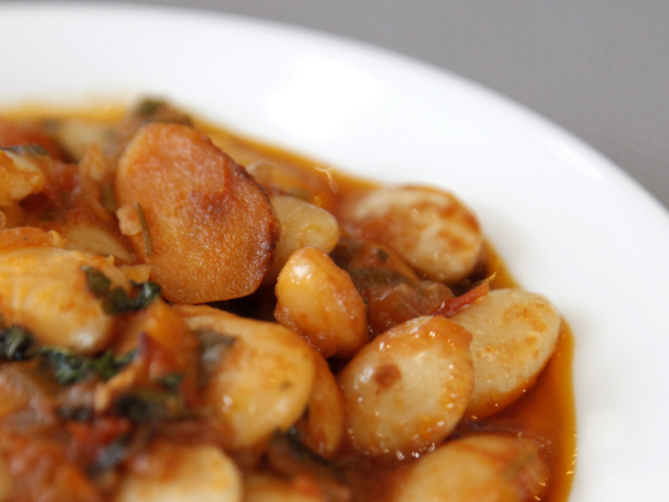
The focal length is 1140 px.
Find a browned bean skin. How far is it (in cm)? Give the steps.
Pixel: (194, 216)
Opposite edges: (138, 131), (246, 294)
Span in the image = √((246 - 138)² + (294 - 131)²) = 196 px
Real span ≈ 2.7 cm
Distance from the camera = focal length · real span / span in the image = 1140 · 2.7 / 196 = 15.7 cm
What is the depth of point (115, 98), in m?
0.205
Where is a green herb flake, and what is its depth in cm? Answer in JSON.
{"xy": [84, 364], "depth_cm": 13.2}
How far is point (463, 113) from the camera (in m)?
0.185
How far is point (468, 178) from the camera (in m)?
0.181
